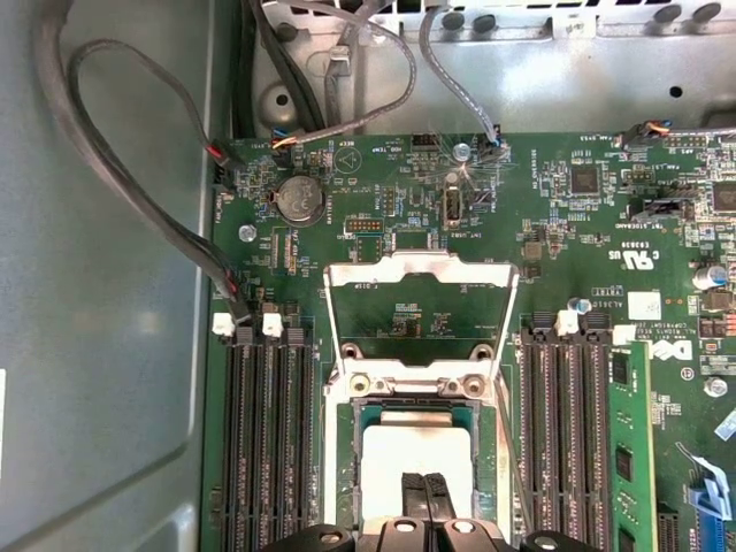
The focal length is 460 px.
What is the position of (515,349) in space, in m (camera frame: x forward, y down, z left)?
(0.188, 0.027, -0.061)

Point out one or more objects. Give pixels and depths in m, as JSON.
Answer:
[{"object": "cpu", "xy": [403, 443], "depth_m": 0.173}]

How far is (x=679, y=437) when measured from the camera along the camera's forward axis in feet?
0.596

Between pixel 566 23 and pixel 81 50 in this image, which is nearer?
pixel 81 50

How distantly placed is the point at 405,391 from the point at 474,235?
7.1 cm

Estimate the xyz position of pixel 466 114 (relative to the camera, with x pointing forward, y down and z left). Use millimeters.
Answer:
(213, -79, -46)

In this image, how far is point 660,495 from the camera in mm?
181

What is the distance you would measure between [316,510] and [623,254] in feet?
0.541

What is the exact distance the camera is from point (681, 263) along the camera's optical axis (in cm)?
18.7

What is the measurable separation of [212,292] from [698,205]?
20.8 cm

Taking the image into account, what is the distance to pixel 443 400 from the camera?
181 mm

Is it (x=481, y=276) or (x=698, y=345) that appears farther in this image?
(x=698, y=345)

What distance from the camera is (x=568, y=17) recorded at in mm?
210

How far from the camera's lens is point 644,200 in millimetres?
180

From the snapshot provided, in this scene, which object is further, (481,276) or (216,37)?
(216,37)

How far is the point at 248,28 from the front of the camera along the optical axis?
0.733ft

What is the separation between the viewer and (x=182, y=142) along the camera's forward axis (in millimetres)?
176

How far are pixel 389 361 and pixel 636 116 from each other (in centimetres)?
16.1
